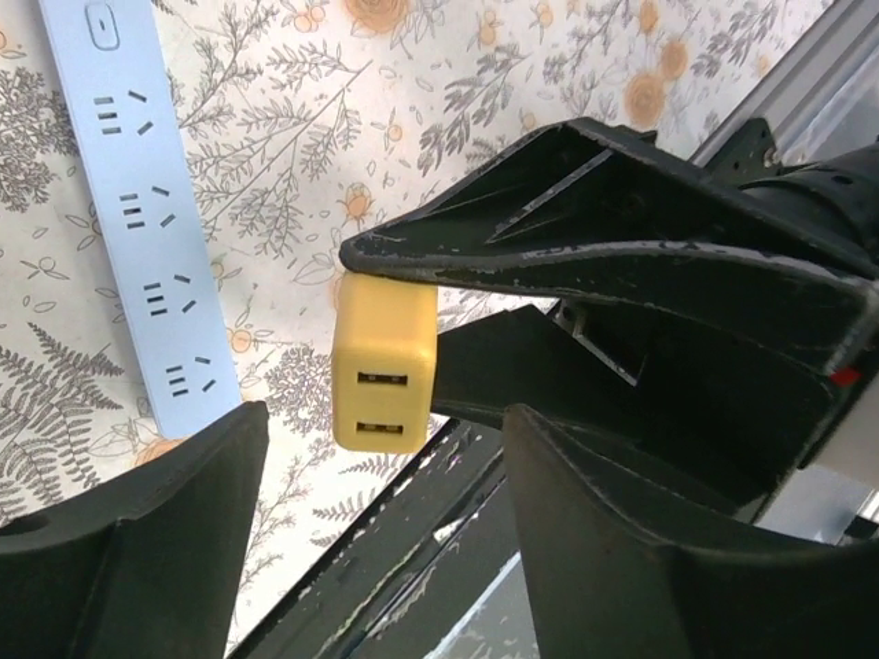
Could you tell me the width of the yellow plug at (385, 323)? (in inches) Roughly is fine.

I'd estimate 1 inch.

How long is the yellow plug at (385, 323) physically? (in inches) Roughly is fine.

Estimated 2 inches.

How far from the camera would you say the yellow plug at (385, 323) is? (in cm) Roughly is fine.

Estimated at 15 centimeters.

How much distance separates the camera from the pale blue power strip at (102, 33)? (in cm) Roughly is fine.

Roughly 25 centimeters from the viewpoint.

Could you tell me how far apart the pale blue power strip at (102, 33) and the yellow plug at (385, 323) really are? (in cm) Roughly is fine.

The distance is about 21 centimeters.

